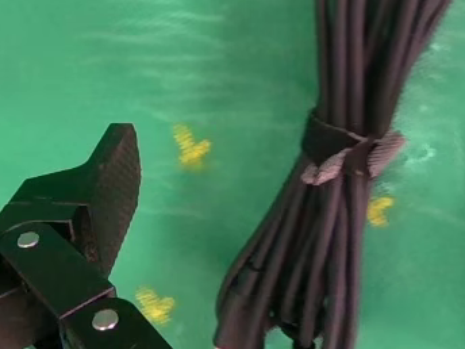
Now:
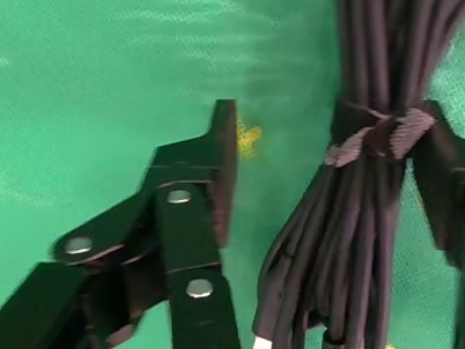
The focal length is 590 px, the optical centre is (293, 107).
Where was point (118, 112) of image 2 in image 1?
[75, 126]
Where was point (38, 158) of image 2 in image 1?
out of view
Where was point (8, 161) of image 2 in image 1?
out of view
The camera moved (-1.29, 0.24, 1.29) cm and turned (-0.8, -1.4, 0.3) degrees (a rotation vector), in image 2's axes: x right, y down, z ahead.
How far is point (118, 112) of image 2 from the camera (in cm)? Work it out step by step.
Match in image 1: (75, 126)
Lens distortion: small
With the camera's turn undone = (75, 126) rotated by (0.8, 1.4, -0.3) degrees = (91, 119)
Disparity in x = 91 - 118 = -27 px
Pixels from centre = 91 - 293 = -202 px
Depth = (focal length * move right - pixels from centre * move ahead) / disparity = (590 * (-1.29) - (-202) * 1.29) / (-27) = (-761.1 - (-260.58)) / (-27) = -500.52 / (-27) = 18.5 cm
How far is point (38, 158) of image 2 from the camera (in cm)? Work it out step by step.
Match in image 1: out of view, so can't triangulate
Depth: about 19.0 cm
